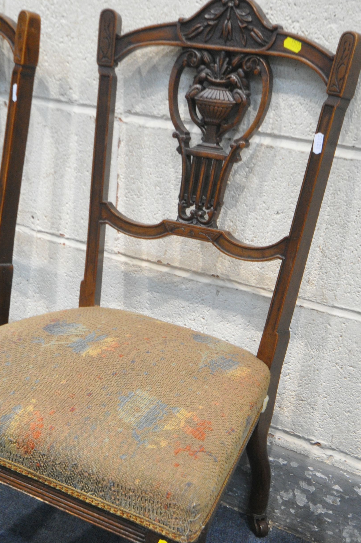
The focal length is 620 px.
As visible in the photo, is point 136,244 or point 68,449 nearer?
point 68,449

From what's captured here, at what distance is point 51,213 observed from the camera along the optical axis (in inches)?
58.5

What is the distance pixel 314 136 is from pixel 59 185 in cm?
60

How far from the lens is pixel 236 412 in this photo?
0.92 metres

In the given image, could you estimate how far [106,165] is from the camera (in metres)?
1.26

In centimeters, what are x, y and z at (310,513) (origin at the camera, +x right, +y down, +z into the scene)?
(29, 54, 137)

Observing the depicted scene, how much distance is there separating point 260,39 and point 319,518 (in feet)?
3.22

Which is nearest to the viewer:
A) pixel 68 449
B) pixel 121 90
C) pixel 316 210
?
pixel 68 449

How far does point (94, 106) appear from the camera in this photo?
1385 mm

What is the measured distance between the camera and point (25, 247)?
1.54 metres

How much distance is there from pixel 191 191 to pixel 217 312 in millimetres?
292

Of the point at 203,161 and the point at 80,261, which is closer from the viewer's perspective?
the point at 203,161

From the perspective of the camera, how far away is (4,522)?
50.5 inches

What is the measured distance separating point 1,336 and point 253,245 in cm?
51

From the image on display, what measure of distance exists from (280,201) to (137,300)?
0.40 m

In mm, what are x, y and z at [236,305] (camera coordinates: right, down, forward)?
(119, 75, 1351)

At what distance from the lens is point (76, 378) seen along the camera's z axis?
0.94 metres

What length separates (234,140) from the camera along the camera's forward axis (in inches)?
47.2

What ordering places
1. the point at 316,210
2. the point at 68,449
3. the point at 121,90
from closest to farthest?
1. the point at 68,449
2. the point at 316,210
3. the point at 121,90

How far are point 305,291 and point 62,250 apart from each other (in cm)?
58

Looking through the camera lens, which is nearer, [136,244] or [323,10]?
[323,10]

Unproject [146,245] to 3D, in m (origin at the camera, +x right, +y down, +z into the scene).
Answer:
(-0.08, -0.05, 1.40)

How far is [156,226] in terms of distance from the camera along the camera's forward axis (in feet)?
4.05
